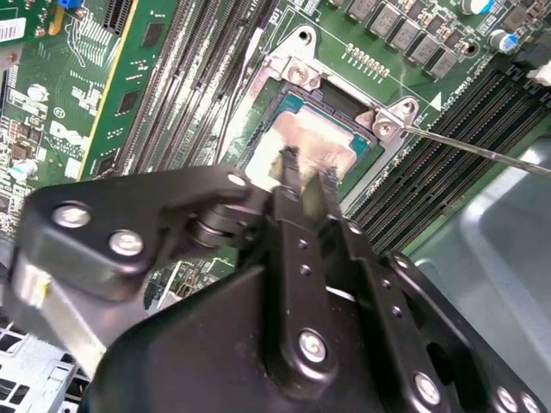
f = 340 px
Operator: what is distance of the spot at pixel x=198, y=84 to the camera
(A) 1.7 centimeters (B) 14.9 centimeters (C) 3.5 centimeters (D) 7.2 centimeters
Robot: B
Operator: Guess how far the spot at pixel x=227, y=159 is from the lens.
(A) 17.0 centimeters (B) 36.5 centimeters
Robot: A
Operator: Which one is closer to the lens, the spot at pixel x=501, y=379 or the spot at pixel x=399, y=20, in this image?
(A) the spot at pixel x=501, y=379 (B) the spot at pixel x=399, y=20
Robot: A
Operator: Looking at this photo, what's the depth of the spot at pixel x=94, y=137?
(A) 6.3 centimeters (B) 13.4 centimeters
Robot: B
